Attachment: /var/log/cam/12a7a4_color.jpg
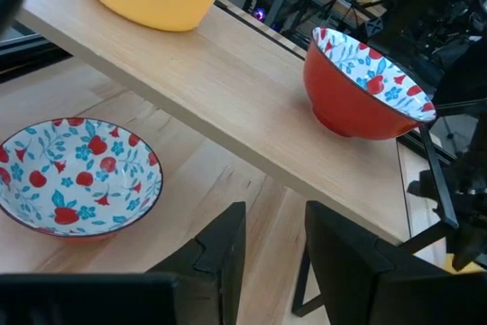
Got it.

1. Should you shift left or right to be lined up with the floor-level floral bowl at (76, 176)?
left
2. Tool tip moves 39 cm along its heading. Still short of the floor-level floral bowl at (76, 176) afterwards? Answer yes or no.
No
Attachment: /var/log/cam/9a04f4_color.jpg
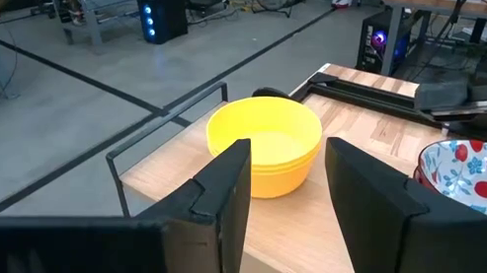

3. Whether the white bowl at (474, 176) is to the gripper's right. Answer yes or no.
Yes
